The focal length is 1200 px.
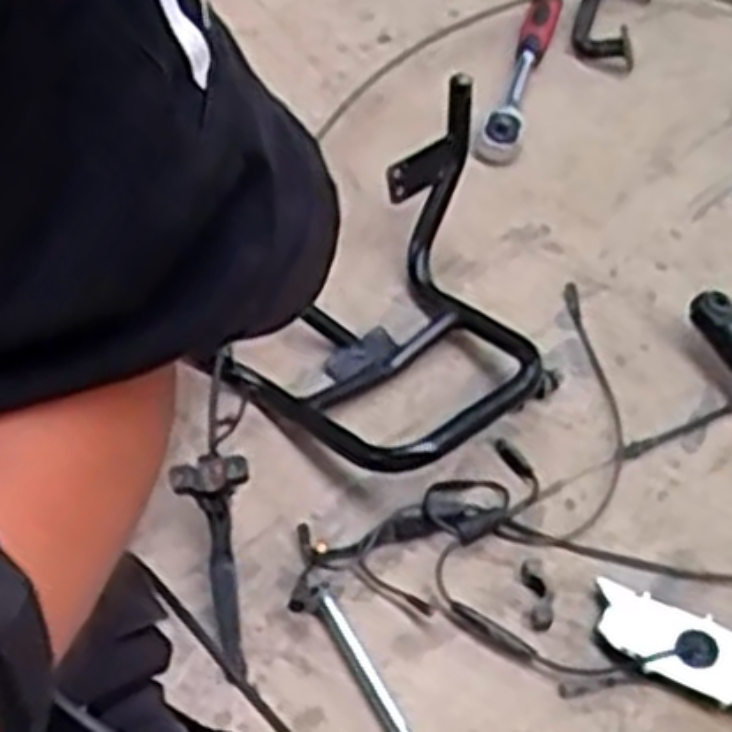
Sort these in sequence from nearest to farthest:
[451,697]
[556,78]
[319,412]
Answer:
1. [451,697]
2. [319,412]
3. [556,78]

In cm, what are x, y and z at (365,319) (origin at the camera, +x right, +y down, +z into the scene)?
(0.0, -3.6, 95.4)

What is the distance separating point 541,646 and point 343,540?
0.516 feet

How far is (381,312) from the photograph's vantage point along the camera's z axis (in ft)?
3.15

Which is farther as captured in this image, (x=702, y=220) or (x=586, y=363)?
(x=702, y=220)

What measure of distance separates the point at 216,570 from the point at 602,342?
356mm

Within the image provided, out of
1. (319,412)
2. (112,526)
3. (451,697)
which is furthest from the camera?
(319,412)

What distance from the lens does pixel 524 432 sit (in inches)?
35.13

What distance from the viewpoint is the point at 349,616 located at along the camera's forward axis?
31.54 inches

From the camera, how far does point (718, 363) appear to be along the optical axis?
91.4cm

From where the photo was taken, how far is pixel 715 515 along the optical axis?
86.2 cm

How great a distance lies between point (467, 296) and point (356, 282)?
0.09 m

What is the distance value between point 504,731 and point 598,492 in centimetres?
19.6

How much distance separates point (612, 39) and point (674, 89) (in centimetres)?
7.3

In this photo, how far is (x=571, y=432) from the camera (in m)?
0.90

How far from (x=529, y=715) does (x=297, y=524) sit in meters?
0.20

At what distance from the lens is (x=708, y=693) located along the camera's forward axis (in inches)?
30.10

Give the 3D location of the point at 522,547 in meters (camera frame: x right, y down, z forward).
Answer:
(0.110, 0.128, 0.839)

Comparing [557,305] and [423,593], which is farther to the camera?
[557,305]

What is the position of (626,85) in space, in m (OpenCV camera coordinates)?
(0.238, -0.255, 1.106)

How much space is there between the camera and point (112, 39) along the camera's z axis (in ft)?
0.92

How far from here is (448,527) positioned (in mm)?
832
